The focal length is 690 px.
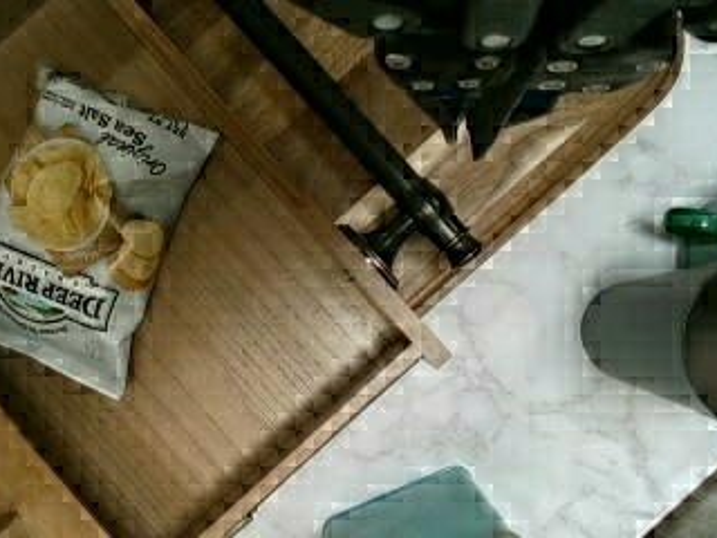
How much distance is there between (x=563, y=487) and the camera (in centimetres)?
49.8

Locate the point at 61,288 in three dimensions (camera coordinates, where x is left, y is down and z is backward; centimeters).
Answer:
(18.5, 1.2, -42.5)

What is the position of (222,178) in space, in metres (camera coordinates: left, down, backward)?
(0.092, -0.062, -0.465)

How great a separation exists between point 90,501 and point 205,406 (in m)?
0.100

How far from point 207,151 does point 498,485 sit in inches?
12.06

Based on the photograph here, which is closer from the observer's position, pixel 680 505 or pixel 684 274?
pixel 684 274

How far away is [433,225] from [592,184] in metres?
0.155

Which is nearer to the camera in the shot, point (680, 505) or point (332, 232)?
point (332, 232)

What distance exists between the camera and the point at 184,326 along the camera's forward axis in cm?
46.3

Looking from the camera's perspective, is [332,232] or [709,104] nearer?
[332,232]

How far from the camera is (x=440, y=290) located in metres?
0.481

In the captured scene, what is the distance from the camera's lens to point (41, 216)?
1.399ft

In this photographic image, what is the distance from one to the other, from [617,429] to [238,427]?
267mm

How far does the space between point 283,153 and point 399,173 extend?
105 millimetres

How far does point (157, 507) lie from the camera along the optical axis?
465mm

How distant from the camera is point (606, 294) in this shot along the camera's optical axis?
477 mm

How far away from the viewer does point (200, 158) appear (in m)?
0.437

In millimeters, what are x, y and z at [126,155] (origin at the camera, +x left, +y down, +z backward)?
(142, -69, -419)

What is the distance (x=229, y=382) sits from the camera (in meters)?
0.463

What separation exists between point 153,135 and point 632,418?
380 mm

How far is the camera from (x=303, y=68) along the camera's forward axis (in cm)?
42.1
